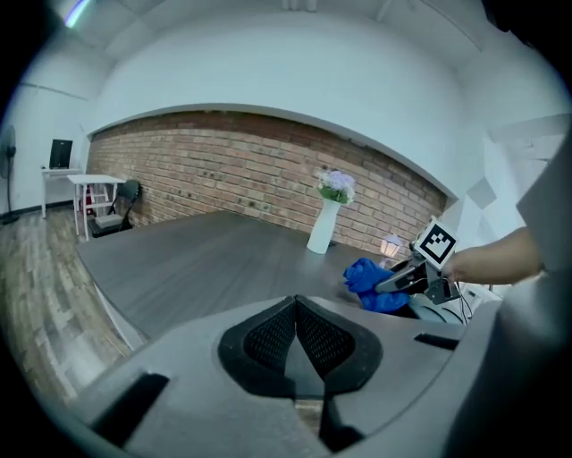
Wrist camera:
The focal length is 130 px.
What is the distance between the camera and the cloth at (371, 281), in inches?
10.0
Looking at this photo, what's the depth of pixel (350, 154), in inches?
29.9
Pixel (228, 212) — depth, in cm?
82.8
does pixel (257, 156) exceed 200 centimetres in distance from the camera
no
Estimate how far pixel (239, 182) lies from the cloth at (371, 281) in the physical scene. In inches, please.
34.2
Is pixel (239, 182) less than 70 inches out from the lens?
yes
